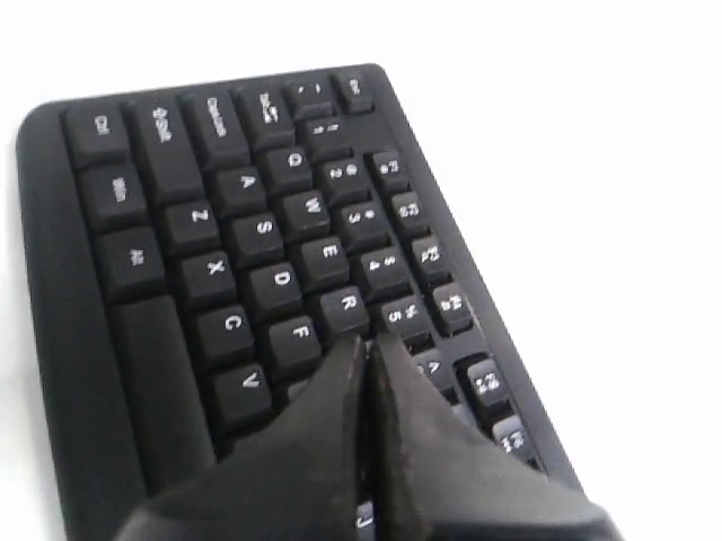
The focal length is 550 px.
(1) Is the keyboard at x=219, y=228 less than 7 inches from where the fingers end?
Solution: yes
